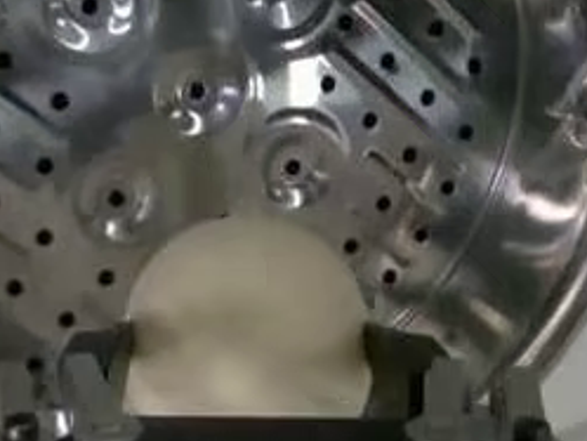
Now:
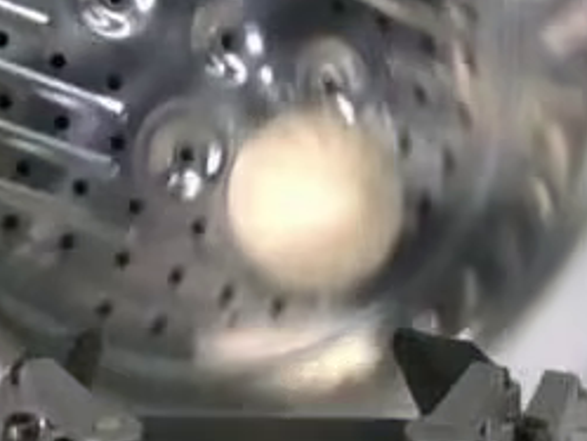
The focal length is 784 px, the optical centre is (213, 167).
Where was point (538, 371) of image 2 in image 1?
out of view
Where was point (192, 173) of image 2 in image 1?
[117, 219]
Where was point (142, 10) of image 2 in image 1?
[114, 29]
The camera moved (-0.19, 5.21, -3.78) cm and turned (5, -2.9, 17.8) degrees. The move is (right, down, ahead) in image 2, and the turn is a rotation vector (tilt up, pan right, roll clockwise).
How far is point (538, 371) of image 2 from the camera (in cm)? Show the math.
Match in image 1: out of view, so can't triangulate
Estimated depth ≈ 56.4 cm
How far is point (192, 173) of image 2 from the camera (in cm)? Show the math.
Match in image 1: (117, 219)
Lens distortion: small
Corrected for the turn = (117, 219) rotated by (-5, 2.9, -17.8) degrees = (187, 308)
Shift in y = 308 - 173 = 135 px
Pixels from centre = 308 - 167 = 141 px
Depth = (focal length × move down - pixels from centre × move ahead) / shift = (784 × 5.21 - 141 × (-3.78)) / 135 = (4084.64 - (-532.98)) / 135 = 4617.62 / 135 = 34.2 cm
